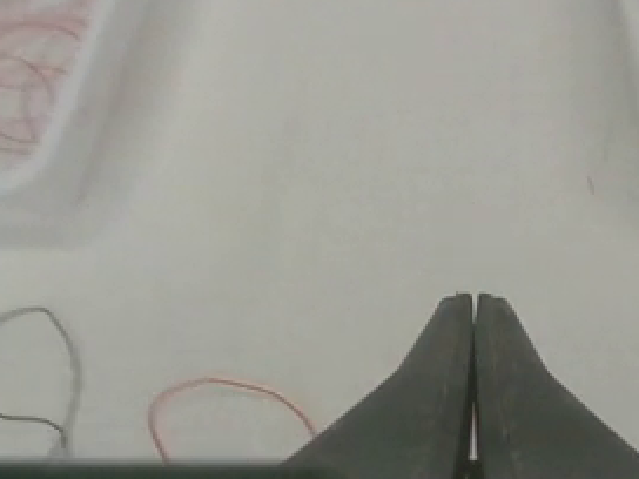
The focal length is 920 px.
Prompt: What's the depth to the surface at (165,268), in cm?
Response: 63.7 cm or so.

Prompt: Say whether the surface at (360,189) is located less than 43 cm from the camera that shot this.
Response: No.

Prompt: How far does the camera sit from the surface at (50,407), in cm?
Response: I'd estimate 60.8 cm.

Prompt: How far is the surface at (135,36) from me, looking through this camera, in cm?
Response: Estimated at 71.5 cm.

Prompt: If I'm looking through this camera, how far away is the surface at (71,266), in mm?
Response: Roughly 652 mm from the viewpoint.

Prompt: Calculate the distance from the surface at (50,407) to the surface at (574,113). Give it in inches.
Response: approx 15.6 in

